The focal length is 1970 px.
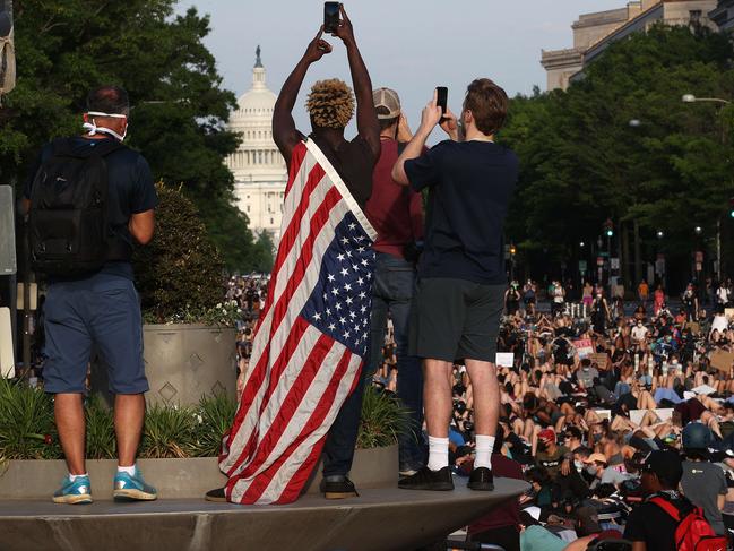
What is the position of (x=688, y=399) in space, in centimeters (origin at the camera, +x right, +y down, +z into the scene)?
(391, 151, 2394)

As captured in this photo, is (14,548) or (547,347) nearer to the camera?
(14,548)

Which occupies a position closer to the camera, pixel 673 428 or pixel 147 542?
pixel 147 542

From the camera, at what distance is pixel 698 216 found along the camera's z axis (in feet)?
256

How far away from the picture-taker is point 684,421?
2248 centimetres

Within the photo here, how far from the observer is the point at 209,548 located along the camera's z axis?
7832 millimetres

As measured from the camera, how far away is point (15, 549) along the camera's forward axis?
7.90 metres

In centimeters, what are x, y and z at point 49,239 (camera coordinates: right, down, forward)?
(-128, -15, 794)

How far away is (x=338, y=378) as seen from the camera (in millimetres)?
8219

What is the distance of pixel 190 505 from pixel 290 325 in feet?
2.81

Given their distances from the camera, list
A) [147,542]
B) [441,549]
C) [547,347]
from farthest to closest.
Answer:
[547,347] → [441,549] → [147,542]

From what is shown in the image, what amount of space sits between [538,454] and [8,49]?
984 cm

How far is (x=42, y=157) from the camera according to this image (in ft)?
26.6

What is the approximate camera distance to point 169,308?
9.30 metres

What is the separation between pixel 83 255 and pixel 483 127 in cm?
185

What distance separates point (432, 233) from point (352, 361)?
71 centimetres

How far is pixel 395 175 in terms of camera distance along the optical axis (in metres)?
8.58

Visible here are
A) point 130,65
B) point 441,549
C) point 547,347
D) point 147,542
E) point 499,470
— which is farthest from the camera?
point 130,65

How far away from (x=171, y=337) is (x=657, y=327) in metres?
38.9

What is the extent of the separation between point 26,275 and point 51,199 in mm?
38554

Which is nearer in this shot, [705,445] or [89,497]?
[89,497]

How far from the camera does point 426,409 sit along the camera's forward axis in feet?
28.3

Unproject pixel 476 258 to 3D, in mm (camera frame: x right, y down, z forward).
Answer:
(473, -73, 8492)
